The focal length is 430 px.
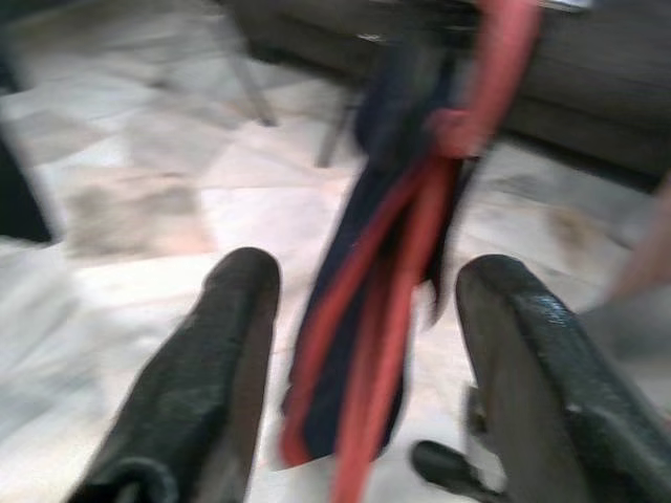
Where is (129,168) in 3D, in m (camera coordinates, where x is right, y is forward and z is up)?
(-0.576, 1.162, 0.236)

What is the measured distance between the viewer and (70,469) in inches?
27.74

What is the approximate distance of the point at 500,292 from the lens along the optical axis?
84 millimetres

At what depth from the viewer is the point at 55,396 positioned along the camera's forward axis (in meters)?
0.78

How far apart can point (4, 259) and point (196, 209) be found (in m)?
0.43

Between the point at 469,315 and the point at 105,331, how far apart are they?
932mm

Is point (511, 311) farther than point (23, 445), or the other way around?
point (23, 445)

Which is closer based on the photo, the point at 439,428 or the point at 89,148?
the point at 439,428

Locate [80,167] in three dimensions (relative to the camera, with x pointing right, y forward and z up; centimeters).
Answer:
(-70.4, 114.7, 23.7)

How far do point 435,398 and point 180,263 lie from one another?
0.63 meters

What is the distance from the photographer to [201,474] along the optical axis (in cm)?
6.4

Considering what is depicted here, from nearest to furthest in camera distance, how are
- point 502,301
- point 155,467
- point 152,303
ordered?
1. point 155,467
2. point 502,301
3. point 152,303

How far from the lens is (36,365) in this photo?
81.2 cm

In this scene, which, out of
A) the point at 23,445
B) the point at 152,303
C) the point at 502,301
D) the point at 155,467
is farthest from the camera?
the point at 152,303

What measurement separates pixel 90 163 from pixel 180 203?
0.30 m

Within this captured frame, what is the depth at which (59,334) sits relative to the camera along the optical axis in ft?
2.80

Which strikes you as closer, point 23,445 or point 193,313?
point 193,313

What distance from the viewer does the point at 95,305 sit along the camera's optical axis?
0.90 meters

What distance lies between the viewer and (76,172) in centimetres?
113.4

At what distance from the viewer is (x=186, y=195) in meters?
1.12

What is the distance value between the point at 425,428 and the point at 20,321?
2.751 feet

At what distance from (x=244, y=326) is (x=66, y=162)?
133.1cm

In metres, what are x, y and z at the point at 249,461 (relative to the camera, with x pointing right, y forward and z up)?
(-0.016, 0.077, -0.038)
